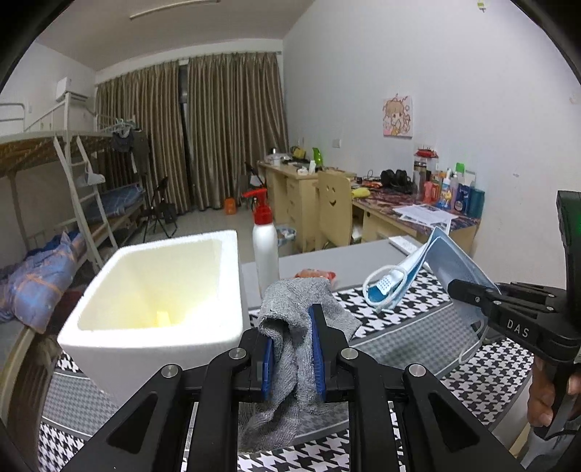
| estimated 3D distance, the surface at <394, 341> to the surface at <322, 384> | 28.0 centimeters |
| the surface at <322, 384> or the surface at <285, 148> farther away | the surface at <285, 148> |
| the surface at <128, 386> depth value | 12.2 centimeters |
| the surface at <318, 236> range from camera | 156.0 centimeters |
| the surface at <394, 341> or the surface at <160, 257> farther away | the surface at <394, 341> |
| depth at the surface at <305, 72> | 218.5 centimeters |
| the surface at <128, 386>–the surface at <318, 236> distance | 149.0 centimeters |
